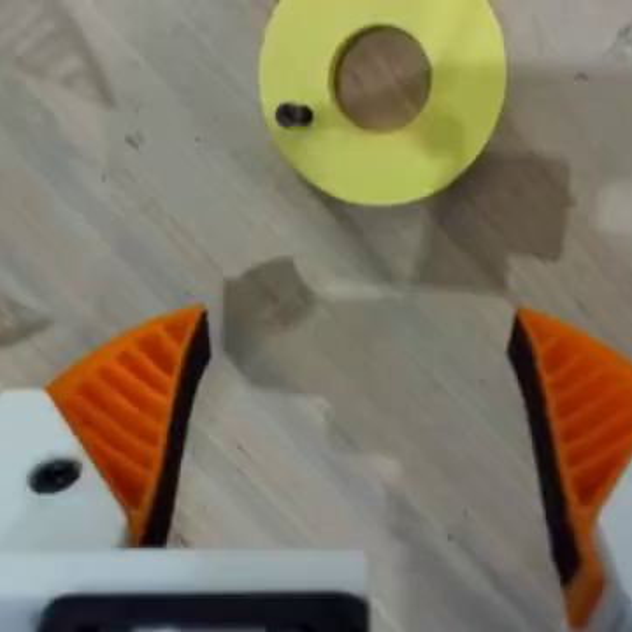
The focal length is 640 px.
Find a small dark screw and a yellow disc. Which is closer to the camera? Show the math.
Small dark screw: pixel (57, 473), depth ≈ 14.6 cm
Yellow disc: pixel (376, 167), depth ≈ 24.0 cm
Comparison: 14.6 < 24.0
Closer to the camera: small dark screw
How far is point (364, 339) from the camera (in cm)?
27.6
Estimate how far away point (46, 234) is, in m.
0.283
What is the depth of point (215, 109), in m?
0.257
